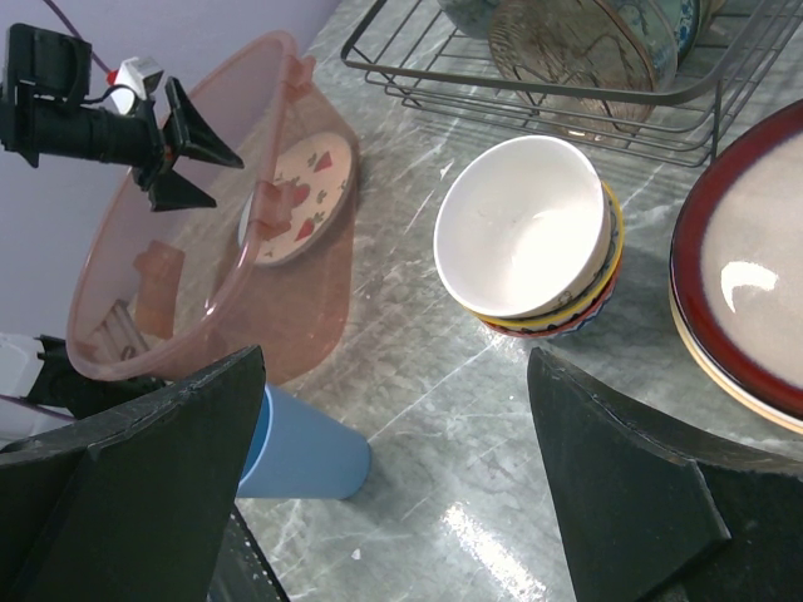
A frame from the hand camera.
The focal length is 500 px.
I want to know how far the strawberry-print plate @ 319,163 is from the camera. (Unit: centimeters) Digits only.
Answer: 63.4
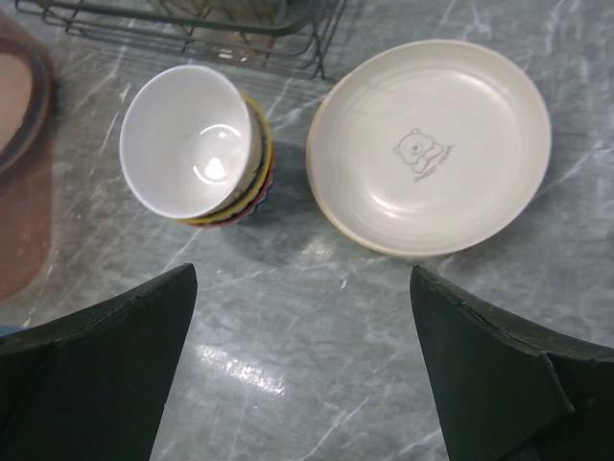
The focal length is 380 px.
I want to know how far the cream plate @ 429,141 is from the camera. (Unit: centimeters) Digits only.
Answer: 34.3
